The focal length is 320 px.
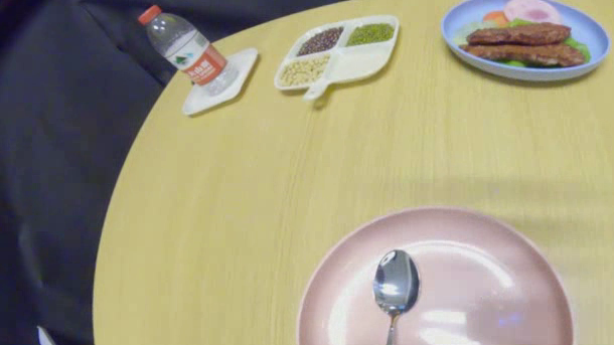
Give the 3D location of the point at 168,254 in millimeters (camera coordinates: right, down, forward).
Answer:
(-204, 111, 410)

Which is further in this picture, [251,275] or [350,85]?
[350,85]

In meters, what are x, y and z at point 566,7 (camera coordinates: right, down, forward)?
(0.306, -0.299, 0.291)

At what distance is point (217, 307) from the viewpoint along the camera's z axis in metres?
0.323

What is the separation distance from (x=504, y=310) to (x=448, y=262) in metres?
0.062

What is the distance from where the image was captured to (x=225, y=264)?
343 millimetres

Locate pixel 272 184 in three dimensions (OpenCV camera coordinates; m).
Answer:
(-0.039, 0.014, 0.362)

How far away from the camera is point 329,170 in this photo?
13.08 inches

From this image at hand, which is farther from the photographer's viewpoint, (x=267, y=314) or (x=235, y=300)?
(x=235, y=300)

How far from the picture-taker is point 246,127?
1.462 feet

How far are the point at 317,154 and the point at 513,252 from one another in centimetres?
22.8

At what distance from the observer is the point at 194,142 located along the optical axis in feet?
1.649

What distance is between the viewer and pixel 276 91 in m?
0.458

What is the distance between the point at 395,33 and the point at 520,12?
0.583 feet

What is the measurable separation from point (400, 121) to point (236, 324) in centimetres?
29.3

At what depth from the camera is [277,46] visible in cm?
54.3

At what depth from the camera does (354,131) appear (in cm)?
34.5

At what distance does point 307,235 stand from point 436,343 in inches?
6.35

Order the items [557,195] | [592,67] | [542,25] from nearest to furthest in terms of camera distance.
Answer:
[557,195] → [592,67] → [542,25]

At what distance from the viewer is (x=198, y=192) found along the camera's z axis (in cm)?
43.0

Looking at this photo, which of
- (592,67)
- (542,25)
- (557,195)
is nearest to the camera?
(557,195)

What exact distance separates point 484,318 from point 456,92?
0.857 ft

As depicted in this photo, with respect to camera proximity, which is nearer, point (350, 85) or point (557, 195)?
point (557, 195)
